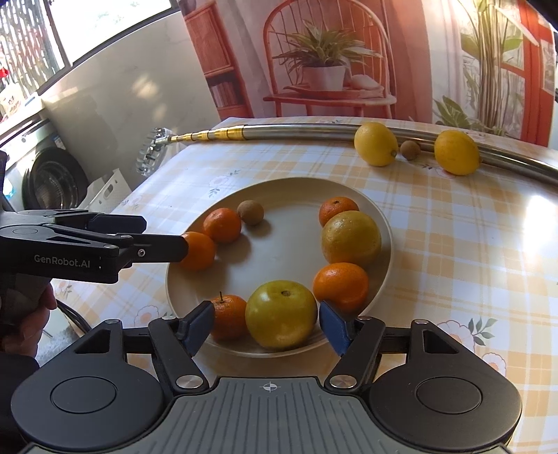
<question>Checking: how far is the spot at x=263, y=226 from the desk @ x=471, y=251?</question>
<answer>21.2 cm.</answer>
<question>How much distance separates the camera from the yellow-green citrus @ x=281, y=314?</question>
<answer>13.7 cm.</answer>
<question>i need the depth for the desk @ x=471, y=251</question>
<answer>18.7 cm.</answer>
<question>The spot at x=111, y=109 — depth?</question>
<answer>108.5 cm.</answer>
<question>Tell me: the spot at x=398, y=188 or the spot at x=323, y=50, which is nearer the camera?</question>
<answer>The spot at x=398, y=188.</answer>
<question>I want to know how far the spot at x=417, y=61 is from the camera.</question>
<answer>48.8 cm.</answer>
